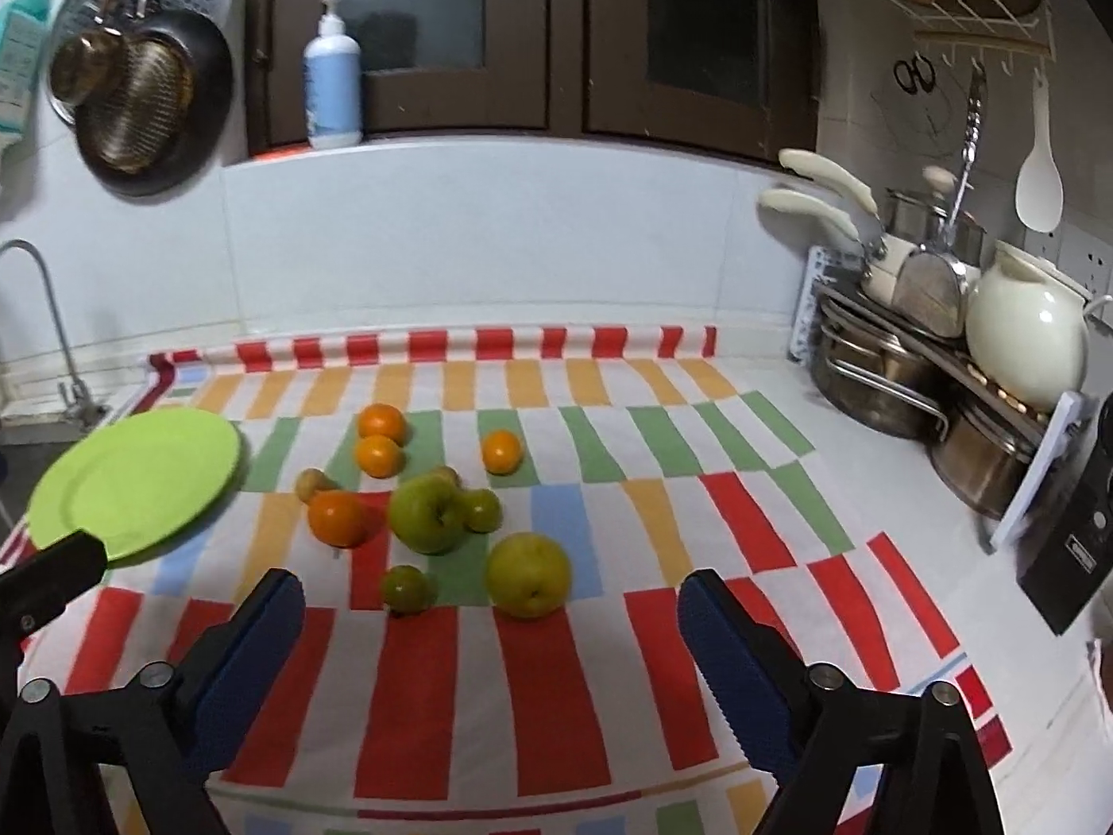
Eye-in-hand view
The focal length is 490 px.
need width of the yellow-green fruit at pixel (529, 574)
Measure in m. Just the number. 0.048
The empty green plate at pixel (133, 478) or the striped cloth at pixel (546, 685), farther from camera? empty green plate
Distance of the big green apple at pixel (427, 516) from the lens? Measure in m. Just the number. 0.291
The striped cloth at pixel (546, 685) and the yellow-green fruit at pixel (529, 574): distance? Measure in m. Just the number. 0.061
